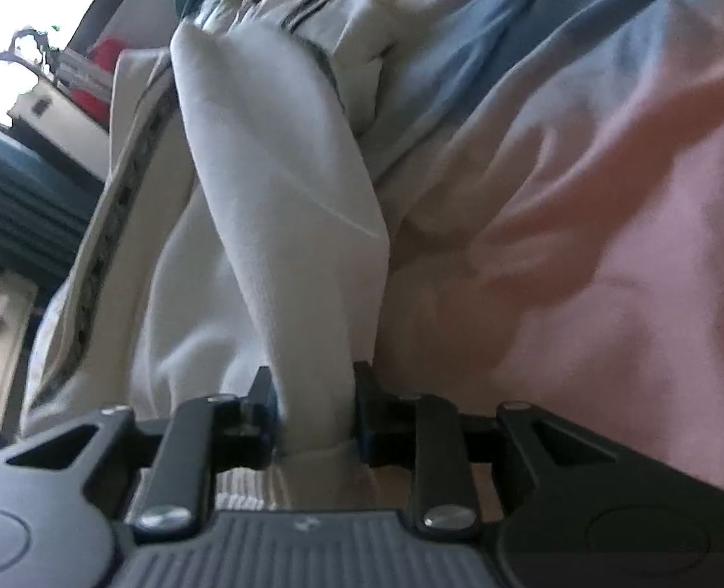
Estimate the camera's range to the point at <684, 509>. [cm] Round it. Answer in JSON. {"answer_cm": 6}
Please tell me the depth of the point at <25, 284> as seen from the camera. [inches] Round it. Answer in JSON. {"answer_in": 63}
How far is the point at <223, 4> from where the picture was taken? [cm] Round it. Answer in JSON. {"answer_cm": 106}
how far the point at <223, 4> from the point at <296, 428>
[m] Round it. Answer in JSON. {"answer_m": 1.28}
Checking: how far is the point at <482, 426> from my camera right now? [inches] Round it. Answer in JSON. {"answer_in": 3}
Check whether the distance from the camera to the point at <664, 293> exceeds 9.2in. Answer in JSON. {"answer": false}
